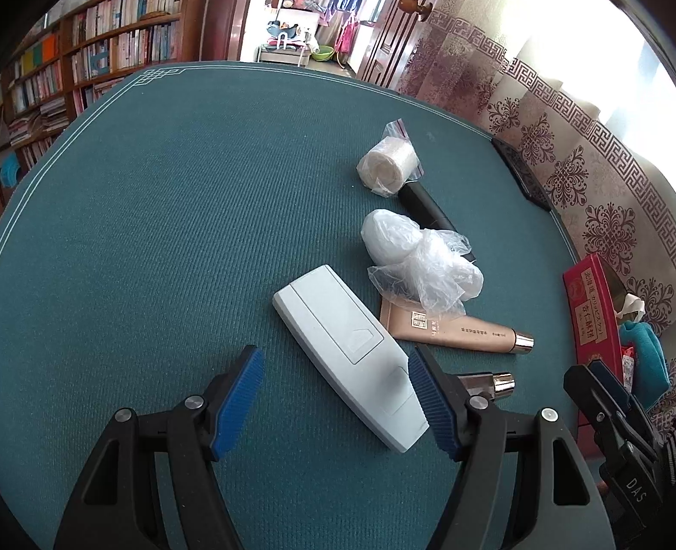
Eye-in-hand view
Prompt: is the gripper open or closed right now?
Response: Open, jaws apart

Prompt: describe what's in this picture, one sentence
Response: A gripper with blue pads is over a white oblong device on a dark teal surface, with a tan tube, clear plastic bags holding white items and a red box nearby, and bookshelves and a patterned curtain in the background.

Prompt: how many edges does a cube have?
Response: A cube has 12 edges.

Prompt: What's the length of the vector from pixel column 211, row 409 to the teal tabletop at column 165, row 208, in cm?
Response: 14.0 cm.

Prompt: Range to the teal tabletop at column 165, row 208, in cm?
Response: 14.6 cm.

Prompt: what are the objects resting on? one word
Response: Table

